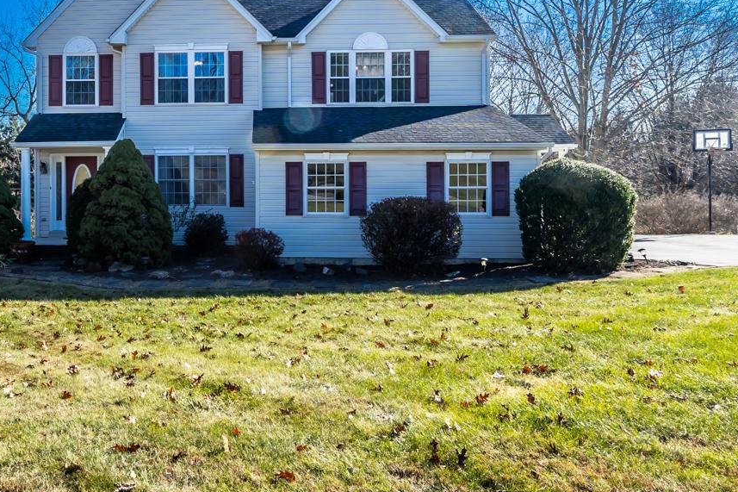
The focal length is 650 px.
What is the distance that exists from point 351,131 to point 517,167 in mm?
4252

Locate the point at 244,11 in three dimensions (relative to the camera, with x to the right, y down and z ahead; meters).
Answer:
(-3.62, -6.71, 17.76)

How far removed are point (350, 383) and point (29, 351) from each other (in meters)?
4.17

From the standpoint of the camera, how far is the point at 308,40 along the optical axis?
18.6 m

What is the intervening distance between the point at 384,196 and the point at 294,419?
488 inches

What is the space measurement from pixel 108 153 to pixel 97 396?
10.6 metres

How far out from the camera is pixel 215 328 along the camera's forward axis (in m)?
9.22

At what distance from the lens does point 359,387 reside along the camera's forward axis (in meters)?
6.44

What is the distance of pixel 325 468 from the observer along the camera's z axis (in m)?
4.59

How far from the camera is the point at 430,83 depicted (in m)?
19.3

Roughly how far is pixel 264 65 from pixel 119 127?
15.2 ft

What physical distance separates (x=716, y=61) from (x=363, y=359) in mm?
30407

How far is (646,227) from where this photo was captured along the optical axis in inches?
1231

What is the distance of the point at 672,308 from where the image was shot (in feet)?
36.4

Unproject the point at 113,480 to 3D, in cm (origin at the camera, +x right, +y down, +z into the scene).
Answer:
(-172, 154, 419)

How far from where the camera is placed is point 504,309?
1105 centimetres

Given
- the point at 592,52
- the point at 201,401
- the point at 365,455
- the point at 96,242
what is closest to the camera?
the point at 365,455

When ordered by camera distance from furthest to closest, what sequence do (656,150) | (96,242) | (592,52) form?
1. (656,150)
2. (592,52)
3. (96,242)

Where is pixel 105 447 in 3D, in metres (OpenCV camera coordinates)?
(-1.99, 1.49, 4.68)

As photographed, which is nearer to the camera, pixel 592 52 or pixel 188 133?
pixel 188 133

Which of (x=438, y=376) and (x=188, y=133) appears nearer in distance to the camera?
(x=438, y=376)

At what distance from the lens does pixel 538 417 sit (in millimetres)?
5733
